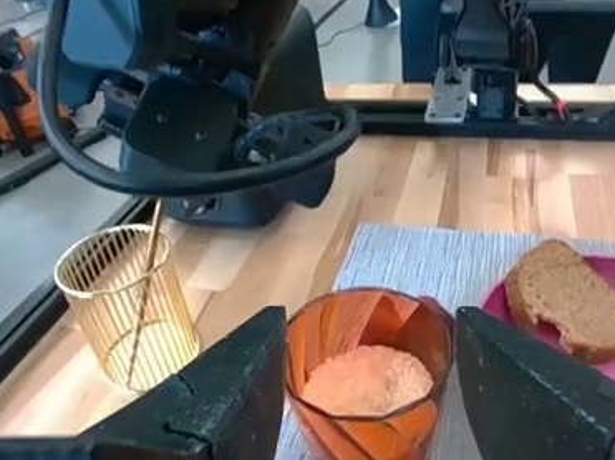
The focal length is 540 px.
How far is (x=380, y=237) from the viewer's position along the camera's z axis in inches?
20.72

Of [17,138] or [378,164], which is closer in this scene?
[378,164]

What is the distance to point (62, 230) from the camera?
7.143 ft

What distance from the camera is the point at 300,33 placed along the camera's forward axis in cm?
58.7

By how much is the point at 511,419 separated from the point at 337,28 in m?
3.77

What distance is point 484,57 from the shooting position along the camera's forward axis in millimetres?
608

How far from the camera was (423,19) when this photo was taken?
39.68 inches

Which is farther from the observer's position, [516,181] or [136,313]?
[516,181]

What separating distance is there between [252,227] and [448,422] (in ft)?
0.96

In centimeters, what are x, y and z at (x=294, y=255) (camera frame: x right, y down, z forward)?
(-1.2, 2.5, 52.1)

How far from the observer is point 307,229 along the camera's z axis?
555 mm

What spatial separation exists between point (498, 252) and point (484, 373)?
426mm

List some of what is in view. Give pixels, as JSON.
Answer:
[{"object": "glass", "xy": [360, 396]}]

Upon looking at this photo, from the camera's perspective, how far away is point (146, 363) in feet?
1.30

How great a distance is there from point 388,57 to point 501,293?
2.96m

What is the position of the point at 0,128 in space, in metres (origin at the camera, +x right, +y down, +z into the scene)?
(-1.571, -0.523, 2.790)

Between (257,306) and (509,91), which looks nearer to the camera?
(257,306)

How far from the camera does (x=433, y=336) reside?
28.3 centimetres
